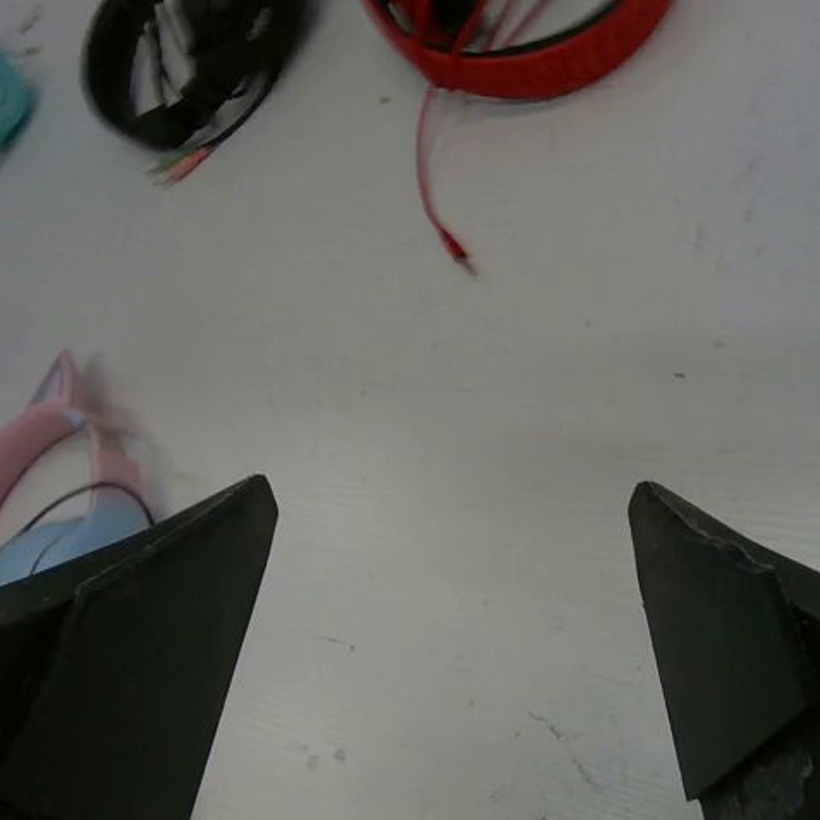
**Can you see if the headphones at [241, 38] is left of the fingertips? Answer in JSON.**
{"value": true}

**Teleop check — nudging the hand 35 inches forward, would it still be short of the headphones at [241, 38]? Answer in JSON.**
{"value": false}

